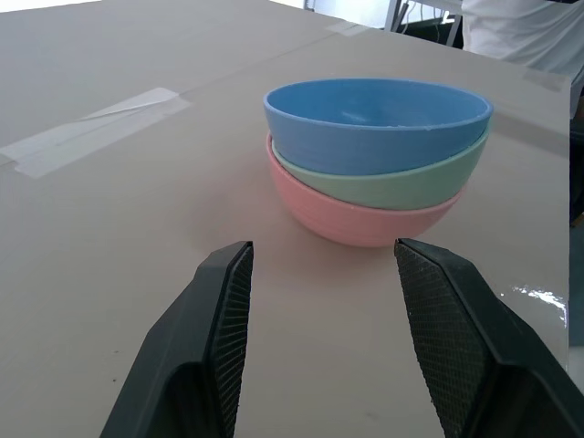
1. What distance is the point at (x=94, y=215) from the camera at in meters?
0.254
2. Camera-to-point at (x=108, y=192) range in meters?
0.275
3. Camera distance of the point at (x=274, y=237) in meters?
0.251
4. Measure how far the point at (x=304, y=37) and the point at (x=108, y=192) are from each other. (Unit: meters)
0.507
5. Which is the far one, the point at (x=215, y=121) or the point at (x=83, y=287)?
point at (x=215, y=121)
